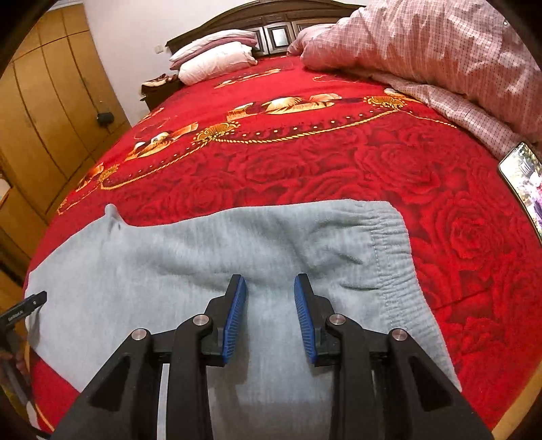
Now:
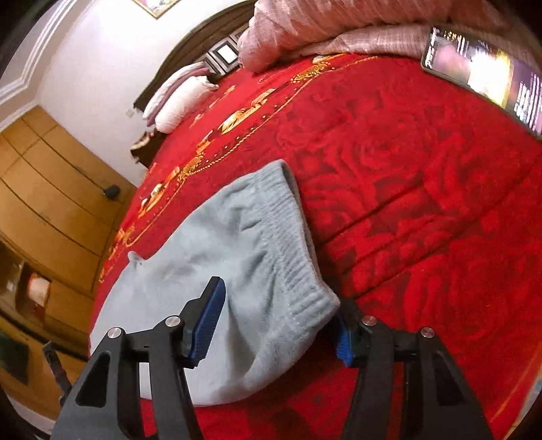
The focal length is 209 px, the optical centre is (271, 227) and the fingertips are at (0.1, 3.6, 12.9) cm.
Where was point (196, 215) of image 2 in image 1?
[255, 222]
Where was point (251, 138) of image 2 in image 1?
[316, 138]
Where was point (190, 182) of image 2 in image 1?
[214, 149]
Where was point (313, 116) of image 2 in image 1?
[401, 157]
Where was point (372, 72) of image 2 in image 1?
[455, 144]
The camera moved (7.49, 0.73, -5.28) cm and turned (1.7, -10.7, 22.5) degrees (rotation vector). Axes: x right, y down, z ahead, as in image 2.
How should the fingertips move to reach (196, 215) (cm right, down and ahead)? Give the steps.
In image 1: (255, 222)
Lens distortion: small
Corrected for the turn = (255, 222) rotated by (-1.7, 10.7, -22.5) degrees = (294, 227)
Shift in x = 294 - 196 = 98 px
Pixels from centre = 294 - 271 = 23 px
Depth = (focal length * move right - pixels from centre * move ahead) / shift = (209 * 7.49 - 23 * (-5.28)) / 98 = (1565.41 - (-121.44)) / 98 = 1686.85 / 98 = 17.2 cm
Right of the camera: about -6.4 cm
Down from the camera: about -1.0 cm
Offset = (right, down, depth) - fingertips = (-6.4, -1.0, 17.2) - (0.1, 3.6, 12.9) = (-6.5, -4.6, 4.3) cm
Between the fingers? no
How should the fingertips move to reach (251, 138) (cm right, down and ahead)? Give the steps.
In image 1: (316, 138)
Lens distortion: small
Corrected for the turn = (316, 138) rotated by (-1.7, 10.7, -22.5) degrees = (319, 123)
Shift in x = 319 - 251 = 68 px
Pixels from centre = 319 - 271 = 48 px
Depth = (focal length * move right - pixels from centre * move ahead) / shift = (209 * 7.49 - 48 * (-5.28)) / 68 = (1565.41 - (-253.44)) / 68 = 1818.85 / 68 = 26.7 cm
Right of the camera: about -2.7 cm
Down from the camera: about -12.2 cm
Offset = (right, down, depth) - fingertips = (-2.7, -12.2, 26.7) - (0.1, 3.6, 12.9) = (-2.8, -15.8, 13.8) cm
Between the fingers? no
